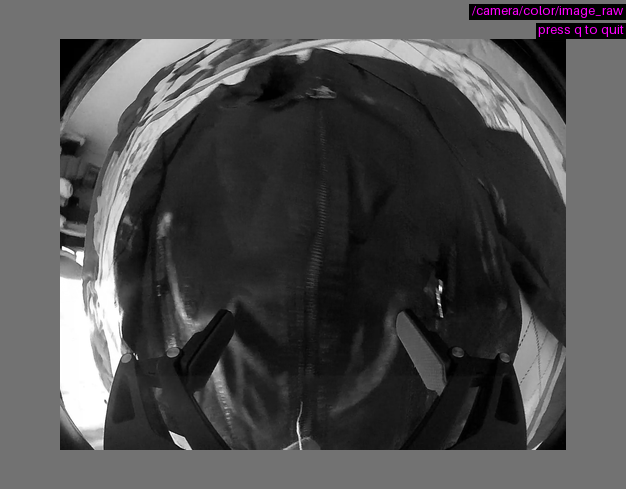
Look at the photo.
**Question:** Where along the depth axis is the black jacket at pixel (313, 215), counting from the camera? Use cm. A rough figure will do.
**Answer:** 14

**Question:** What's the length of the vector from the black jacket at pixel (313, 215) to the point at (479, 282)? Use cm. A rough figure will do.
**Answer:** 14

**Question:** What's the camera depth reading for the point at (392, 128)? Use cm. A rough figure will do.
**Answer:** 14

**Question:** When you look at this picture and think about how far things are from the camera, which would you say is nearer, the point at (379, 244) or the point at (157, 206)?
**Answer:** point at (379, 244)

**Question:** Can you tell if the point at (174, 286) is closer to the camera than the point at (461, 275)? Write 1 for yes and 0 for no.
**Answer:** 0

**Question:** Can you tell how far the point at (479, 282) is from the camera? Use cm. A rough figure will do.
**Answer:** 11

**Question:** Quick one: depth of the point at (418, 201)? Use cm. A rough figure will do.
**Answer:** 13

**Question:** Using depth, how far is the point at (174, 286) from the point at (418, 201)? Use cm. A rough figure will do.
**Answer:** 24

